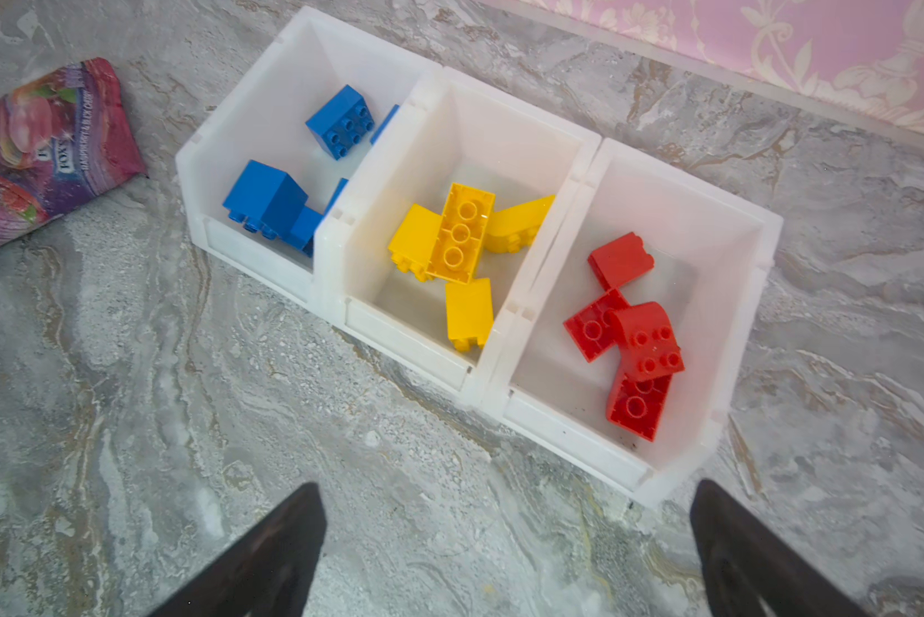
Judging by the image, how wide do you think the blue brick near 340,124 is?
1.9 in wide.
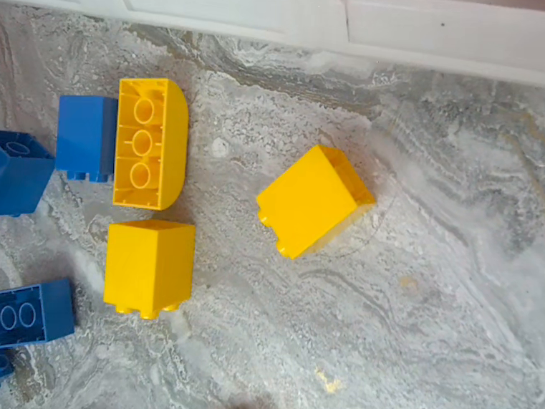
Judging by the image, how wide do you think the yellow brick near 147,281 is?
1.7 in wide.
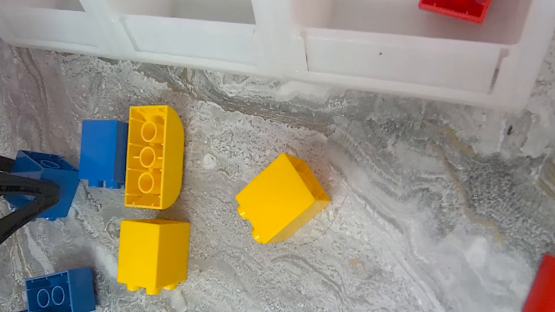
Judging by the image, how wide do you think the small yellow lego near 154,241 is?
1.7 in wide.
